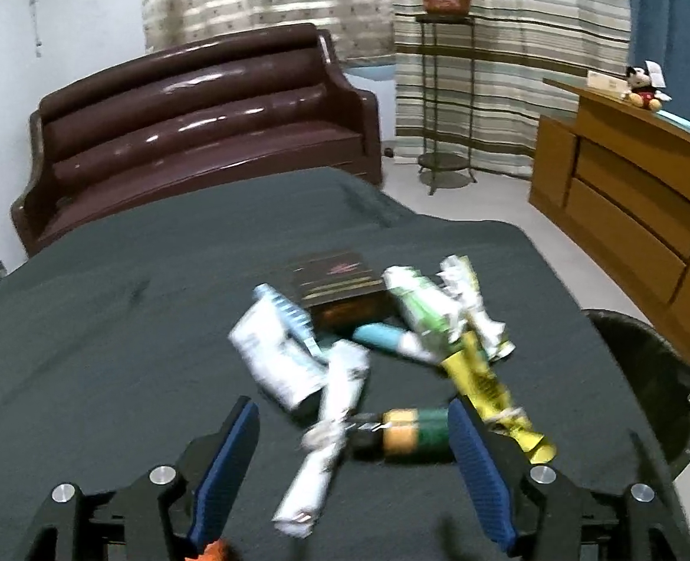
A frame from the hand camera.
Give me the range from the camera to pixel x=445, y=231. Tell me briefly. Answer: About 35.0cm from the camera.
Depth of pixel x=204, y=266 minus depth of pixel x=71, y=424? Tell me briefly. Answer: Just about 14.1cm.
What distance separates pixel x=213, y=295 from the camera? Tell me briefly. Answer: Roughly 29.8cm from the viewpoint.
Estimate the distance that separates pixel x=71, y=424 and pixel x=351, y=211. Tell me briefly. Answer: My estimate is 38.8cm.
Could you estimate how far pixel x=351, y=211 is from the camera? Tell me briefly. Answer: I'd say 46.2cm.
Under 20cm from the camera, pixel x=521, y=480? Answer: yes
